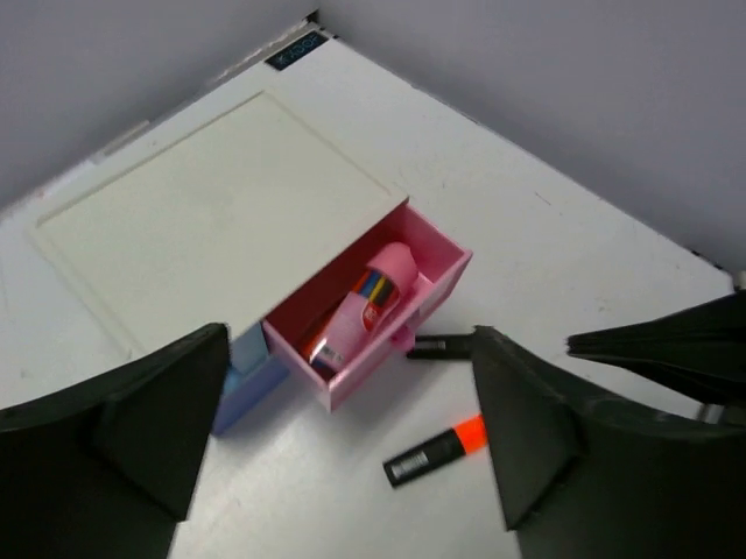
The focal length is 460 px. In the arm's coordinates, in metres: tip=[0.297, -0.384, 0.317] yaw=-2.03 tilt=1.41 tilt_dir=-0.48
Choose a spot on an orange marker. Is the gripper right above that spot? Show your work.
Orange marker: pixel (462, 439)
Going straight down, the gripper lands at: (321, 469)
Error right in the image ~ 0.126 m
Error up in the image ~ 0.025 m
Image right, in the arm's axes = (cos(yaw), sin(yaw)) = (cos(-2.03), sin(-2.03)) = (-0.443, -0.896)
Image up, in the arm's axes = (-sin(yaw), cos(yaw)) = (0.896, -0.443)
Move = error right * image right + error up * image up = 0.126 * (-0.443, -0.896) + 0.025 * (0.896, -0.443) = (-0.033, -0.124) m
New position = tip + move = (0.297, -0.384) + (-0.033, -0.124) = (0.264, -0.508) m
Length of the move = sqrt((-0.033)**2 + (-0.124)**2) = 0.128 m
Lined up (within 0.02 m)? 0.128 >= 0.02, so no
